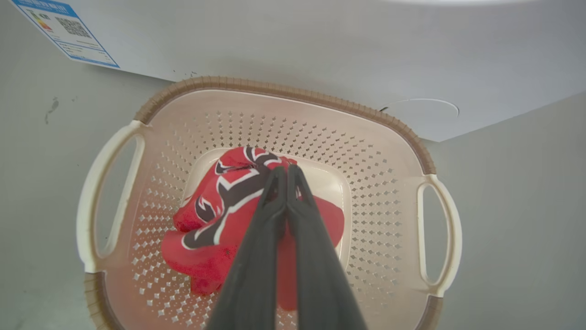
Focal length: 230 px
The z-distance from the camera to the surface at (172, 301) is 22.0 cm.
The front-to-back separation from the surface at (195, 300) back to the surface at (63, 135) is 8.7 cm.
Along the camera's viewing axis, the surface at (499, 72) is 21.8 cm out.
When the surface at (297, 128) and the surface at (148, 227) are compared by camera distance, the farther is the surface at (297, 128).
Taking depth into account, the surface at (297, 128) and the surface at (195, 300) are 22.5 cm apart.
Measured point to point, the surface at (499, 72) and the surface at (148, 227) are 38.3 cm apart.
The estimated distance from the surface at (408, 42) to the surface at (63, 135) is 46.5 cm.
In this image, the depth of the surface at (408, 42) is roughly 20.5 cm.
